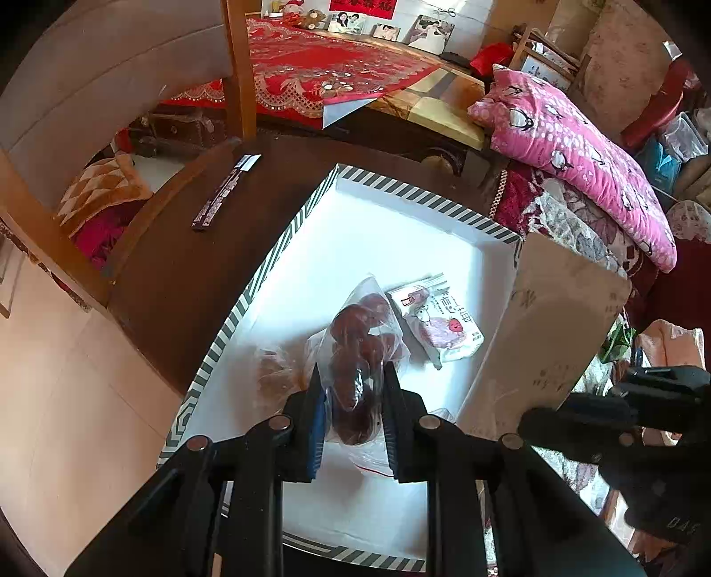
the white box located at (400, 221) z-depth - 0.290m.
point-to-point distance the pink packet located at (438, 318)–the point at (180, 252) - 0.258m.
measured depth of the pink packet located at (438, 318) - 0.219m.
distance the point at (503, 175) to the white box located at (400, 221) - 0.260m.
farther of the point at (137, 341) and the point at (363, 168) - The point at (363, 168).
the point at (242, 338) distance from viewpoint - 0.198m.
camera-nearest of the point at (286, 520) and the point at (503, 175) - The point at (286, 520).
